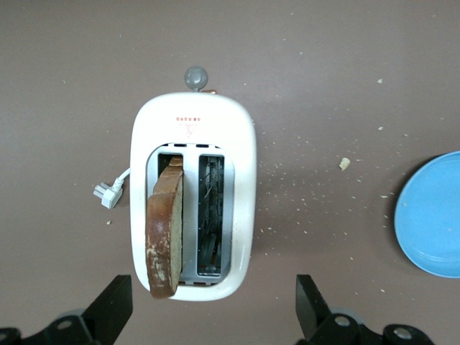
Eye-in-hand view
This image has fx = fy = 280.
Prompt: Taking rightward in the camera view as positive, is the sideways position of the bread at 163,219 minus that of the gripper positive or negative?
[A] negative
[B] positive
Response: A

Prompt: Sliding the camera sideways to get the blue plate at 427,215 out of the shot quickest, which way should it move, left or right?
[A] right
[B] left
Response: B

